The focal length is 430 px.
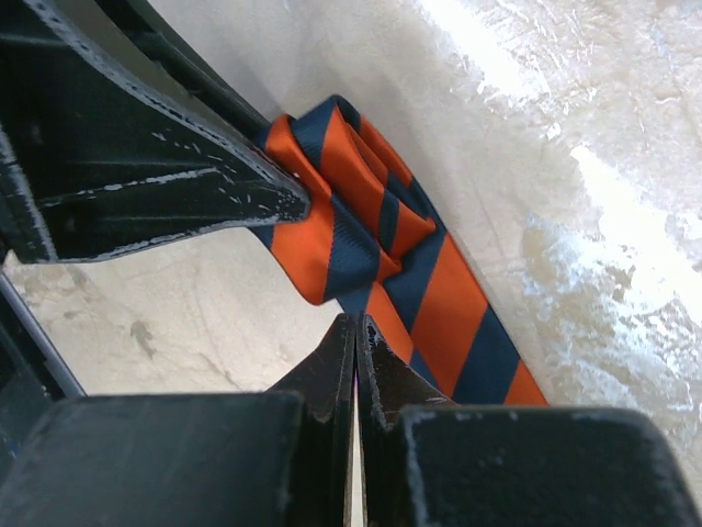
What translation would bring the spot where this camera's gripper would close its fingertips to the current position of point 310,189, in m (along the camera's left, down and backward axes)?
(0.015, -0.045, 0.002)

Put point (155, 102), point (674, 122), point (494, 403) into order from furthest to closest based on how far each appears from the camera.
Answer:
point (494, 403) → point (674, 122) → point (155, 102)

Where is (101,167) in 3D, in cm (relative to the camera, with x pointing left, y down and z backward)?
(7.0, -2.8, -11.6)

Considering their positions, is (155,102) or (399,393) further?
(155,102)

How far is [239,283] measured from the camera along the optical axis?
21.3 centimetres

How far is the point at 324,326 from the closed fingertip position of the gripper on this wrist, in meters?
0.05

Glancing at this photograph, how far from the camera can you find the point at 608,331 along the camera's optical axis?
0.510ft

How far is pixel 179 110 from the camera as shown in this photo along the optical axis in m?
0.11

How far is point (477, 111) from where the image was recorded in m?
0.16

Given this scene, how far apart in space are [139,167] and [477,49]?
12.2 cm

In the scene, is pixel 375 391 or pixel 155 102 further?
pixel 155 102

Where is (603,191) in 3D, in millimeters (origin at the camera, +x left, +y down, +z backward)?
(-85, -27, -148)

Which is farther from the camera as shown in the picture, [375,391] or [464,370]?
[464,370]

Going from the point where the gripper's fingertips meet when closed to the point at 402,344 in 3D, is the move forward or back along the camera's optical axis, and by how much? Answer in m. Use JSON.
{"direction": "forward", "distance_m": 0.028}

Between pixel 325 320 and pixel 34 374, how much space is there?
223 mm

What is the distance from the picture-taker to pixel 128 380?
0.26 meters

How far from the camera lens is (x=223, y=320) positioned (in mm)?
220

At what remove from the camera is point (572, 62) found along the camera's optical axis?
0.14 meters

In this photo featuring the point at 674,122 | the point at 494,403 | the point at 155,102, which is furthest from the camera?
the point at 494,403

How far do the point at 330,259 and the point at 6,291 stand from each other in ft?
0.84

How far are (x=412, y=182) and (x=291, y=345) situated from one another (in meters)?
0.10

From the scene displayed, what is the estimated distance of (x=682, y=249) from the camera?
0.469 feet

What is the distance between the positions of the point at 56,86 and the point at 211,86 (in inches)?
1.77

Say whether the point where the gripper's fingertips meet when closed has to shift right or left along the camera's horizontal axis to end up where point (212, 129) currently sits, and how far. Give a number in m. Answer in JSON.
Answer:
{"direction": "left", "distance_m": 0.039}

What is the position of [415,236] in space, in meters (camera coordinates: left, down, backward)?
(-0.021, -0.013, -0.163)

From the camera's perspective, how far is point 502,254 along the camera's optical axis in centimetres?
16.4

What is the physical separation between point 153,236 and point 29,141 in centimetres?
4.2
